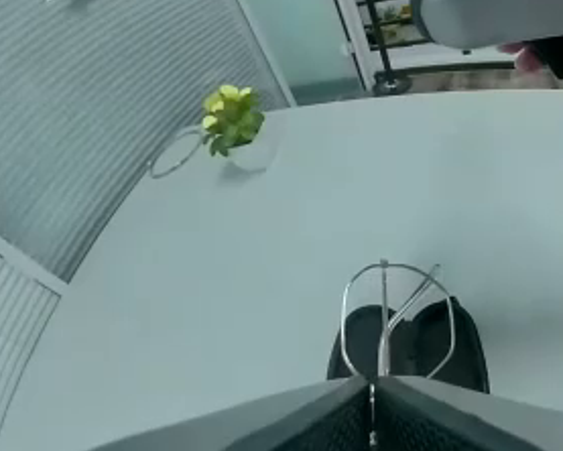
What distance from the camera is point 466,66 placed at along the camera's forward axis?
1.801 m

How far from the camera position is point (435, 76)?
1.929 meters

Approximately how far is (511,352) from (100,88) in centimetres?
96.5

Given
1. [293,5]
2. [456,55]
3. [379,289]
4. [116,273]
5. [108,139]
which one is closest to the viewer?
[379,289]

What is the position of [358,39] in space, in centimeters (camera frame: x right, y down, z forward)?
(47.6, -130.1, 189.6)

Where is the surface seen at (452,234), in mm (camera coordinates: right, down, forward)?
(194, 10, 314)

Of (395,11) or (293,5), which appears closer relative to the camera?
(293,5)

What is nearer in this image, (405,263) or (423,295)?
(423,295)

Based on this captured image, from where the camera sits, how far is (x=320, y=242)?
15.87 inches

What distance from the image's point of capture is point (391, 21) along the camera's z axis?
1.900 m

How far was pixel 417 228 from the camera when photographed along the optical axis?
1.122 ft

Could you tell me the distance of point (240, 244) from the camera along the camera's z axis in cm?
47.4

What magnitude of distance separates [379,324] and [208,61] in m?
1.025

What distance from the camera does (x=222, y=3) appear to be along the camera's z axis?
99.1 centimetres

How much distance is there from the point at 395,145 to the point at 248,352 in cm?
36.7

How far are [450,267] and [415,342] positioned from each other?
96 mm

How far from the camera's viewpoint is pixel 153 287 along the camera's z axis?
513mm

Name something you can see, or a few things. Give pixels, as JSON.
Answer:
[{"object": "thin wire glasses", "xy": [391, 297]}]
